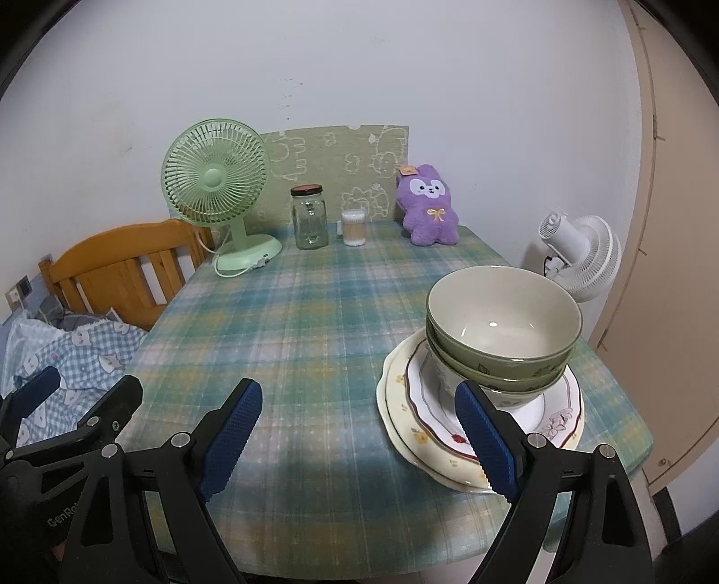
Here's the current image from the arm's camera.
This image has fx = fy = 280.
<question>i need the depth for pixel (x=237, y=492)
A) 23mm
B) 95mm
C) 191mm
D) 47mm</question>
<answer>C</answer>
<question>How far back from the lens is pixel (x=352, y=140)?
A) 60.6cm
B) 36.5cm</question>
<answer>A</answer>
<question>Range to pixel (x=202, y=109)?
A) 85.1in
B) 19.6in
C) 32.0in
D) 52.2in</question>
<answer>B</answer>
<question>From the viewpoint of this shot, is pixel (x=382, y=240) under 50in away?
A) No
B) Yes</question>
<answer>B</answer>
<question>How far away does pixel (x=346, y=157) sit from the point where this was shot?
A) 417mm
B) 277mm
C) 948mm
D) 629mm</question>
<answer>D</answer>
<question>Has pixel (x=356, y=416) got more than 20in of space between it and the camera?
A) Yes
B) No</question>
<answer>B</answer>
